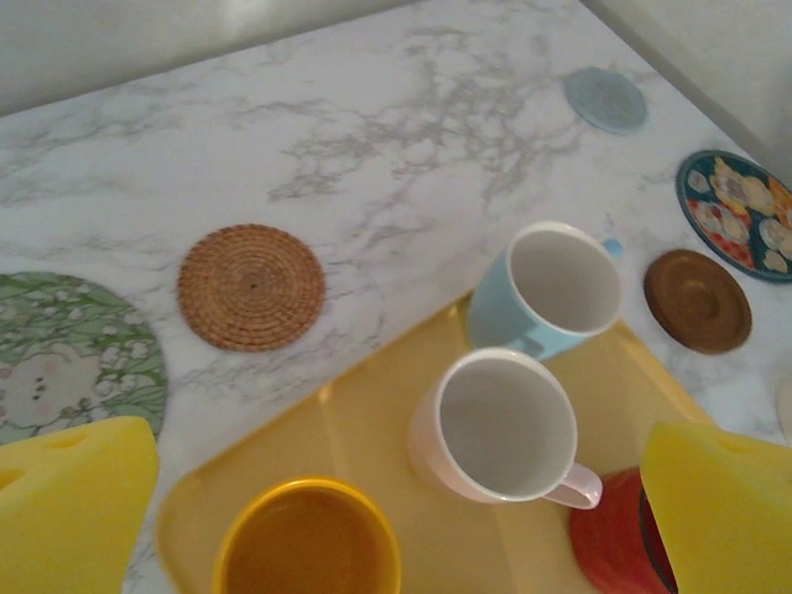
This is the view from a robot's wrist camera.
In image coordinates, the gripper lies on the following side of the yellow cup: right.
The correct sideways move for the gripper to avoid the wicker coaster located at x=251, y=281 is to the right.
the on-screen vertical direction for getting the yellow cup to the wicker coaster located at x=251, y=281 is up
